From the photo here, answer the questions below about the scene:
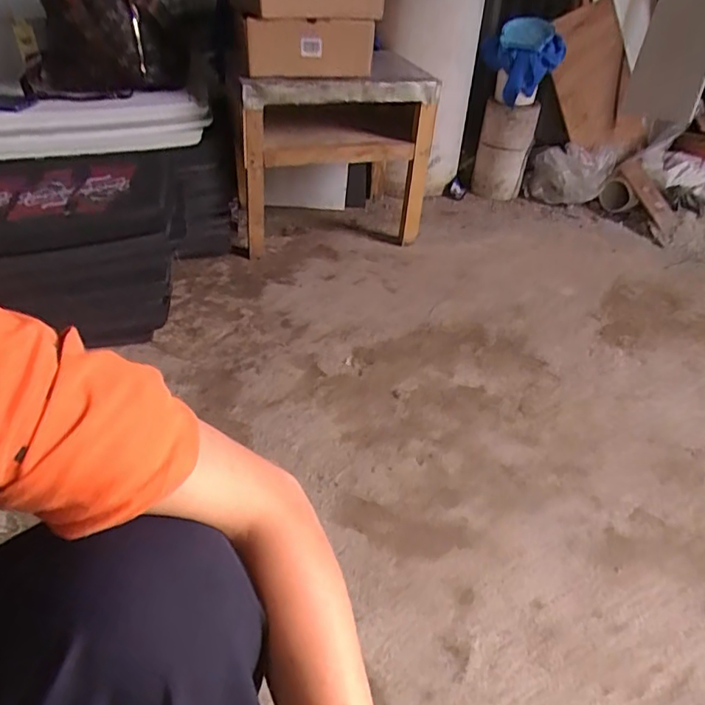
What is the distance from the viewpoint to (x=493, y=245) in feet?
4.567

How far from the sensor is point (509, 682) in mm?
593

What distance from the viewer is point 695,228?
1.482m

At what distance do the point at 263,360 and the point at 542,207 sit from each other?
3.452 ft

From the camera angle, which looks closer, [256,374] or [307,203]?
[256,374]

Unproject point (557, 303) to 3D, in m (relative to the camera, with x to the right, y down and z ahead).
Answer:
(0.437, -0.104, 1.168)

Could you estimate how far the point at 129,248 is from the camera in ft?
3.198

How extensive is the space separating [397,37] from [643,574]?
1268 millimetres

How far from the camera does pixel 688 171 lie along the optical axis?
155.4cm

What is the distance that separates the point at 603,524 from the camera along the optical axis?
76.2 centimetres

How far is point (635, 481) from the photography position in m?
0.813

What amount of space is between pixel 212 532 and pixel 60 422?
3.65 inches

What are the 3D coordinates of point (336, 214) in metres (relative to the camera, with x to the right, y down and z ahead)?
(-0.043, -0.375, 1.496)

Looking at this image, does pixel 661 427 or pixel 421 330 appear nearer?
pixel 661 427

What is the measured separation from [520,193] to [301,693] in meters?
1.633

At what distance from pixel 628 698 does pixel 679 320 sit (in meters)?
0.853

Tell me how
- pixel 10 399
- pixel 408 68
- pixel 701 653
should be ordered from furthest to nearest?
pixel 408 68 → pixel 701 653 → pixel 10 399

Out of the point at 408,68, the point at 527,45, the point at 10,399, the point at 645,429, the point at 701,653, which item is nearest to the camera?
the point at 10,399

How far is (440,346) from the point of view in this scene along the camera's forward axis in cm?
106.2

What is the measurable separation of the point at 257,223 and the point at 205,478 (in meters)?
1.104

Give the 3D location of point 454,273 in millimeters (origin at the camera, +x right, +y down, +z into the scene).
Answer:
(228, -175, 1223)

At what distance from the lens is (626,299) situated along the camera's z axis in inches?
48.69
